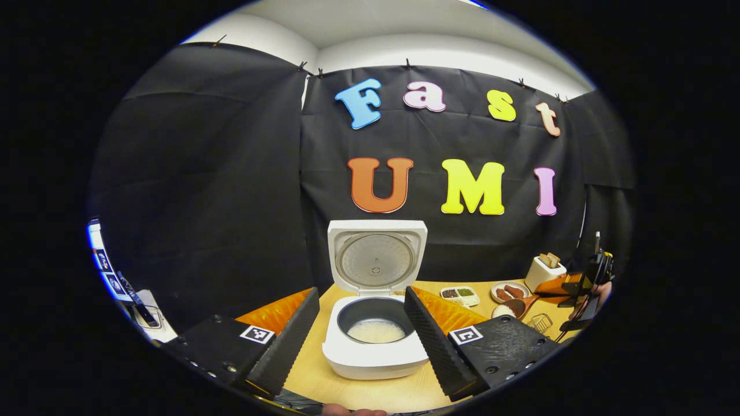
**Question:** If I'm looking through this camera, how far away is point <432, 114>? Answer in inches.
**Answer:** It's 31.9 in away.

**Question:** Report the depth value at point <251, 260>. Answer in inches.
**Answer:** Roughly 27.2 in from the viewpoint.

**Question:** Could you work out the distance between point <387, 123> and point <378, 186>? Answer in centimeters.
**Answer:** Somewhere around 39.6 cm.

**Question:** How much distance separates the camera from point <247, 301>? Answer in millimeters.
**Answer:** The camera is 636 mm from point <247, 301>.

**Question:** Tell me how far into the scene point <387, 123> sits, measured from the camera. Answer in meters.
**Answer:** Approximately 0.881 m.

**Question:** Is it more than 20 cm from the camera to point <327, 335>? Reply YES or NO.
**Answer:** YES.

